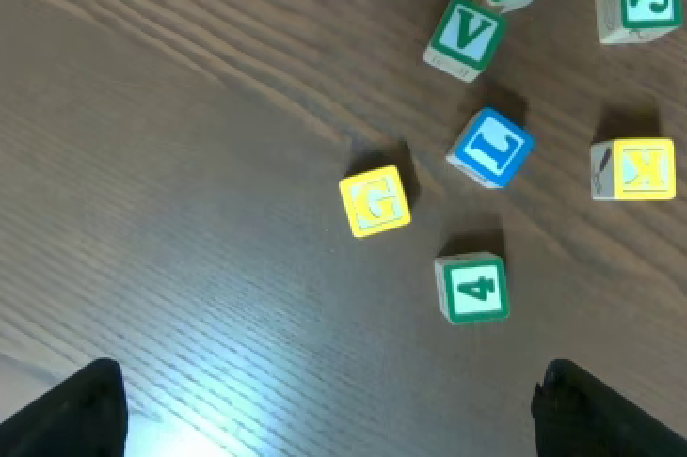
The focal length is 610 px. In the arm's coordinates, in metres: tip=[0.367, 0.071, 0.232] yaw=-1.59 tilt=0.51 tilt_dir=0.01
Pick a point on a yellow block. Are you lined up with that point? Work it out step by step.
Yellow block: at (373, 194)
Where the gripper would land: (330, 265)
Gap right in the picture: about 0.021 m
Gap up in the picture: about 0.038 m
Picture right, in the arm's axes = (cos(yaw), sin(yaw)) = (cos(-1.59), sin(-1.59)) = (-0.019, -1.000)
Picture up, in the arm's axes = (-sin(yaw), cos(yaw)) = (1.000, -0.019)
Move = gap right * picture right + gap up * picture up = 0.021 * (-0.019, -1.000) + 0.038 * (1.000, -0.019) = (0.038, -0.022) m
Target = tip + move = (0.367, 0.071) + (0.038, -0.022) = (0.405, 0.049) m
Distance to move = sqrt(0.038^2 + (-0.022)^2) = 0.044 m
Lined up (within 0.02 m)? 0.044 >= 0.02, so no
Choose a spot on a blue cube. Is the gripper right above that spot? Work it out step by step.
Blue cube: at (495, 143)
Where the gripper would land: (330, 265)
Gap right in the picture: about 0.082 m
Gap up in the picture: about 0.064 m
Picture right, in the arm's axes = (cos(yaw), sin(yaw)) = (cos(-1.59), sin(-1.59)) = (-0.019, -1.000)
Picture up, in the arm's axes = (-sin(yaw), cos(yaw)) = (1.000, -0.019)
Move = gap right * picture right + gap up * picture up = 0.082 * (-0.019, -1.000) + 0.064 * (1.000, -0.019) = (0.062, -0.083) m
Target = tip + move = (0.367, 0.071) + (0.062, -0.083) = (0.429, -0.012) m
Distance to move = sqrt(0.062^2 + (-0.083)^2) = 0.104 m
Lined up (within 0.02 m)? 0.104 >= 0.02, so no
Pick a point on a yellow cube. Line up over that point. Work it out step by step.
Yellow cube: at (633, 162)
Where the gripper would land: (330, 265)
Gap right in the picture: about 0.150 m
Gap up in the picture: about 0.055 m
Picture right, in the arm's axes = (cos(yaw), sin(yaw)) = (cos(-1.59), sin(-1.59)) = (-0.019, -1.000)
Picture up, in the arm's axes = (-sin(yaw), cos(yaw)) = (1.000, -0.019)
Move = gap right * picture right + gap up * picture up = 0.150 * (-0.019, -1.000) + 0.055 * (1.000, -0.019) = (0.052, -0.151) m
Target = tip + move = (0.367, 0.071) + (0.052, -0.151) = (0.419, -0.080) m
Distance to move = sqrt(0.052^2 + (-0.151)^2) = 0.160 m
Lined up to begin with (within 0.02 m)? 0.160 >= 0.02, so no
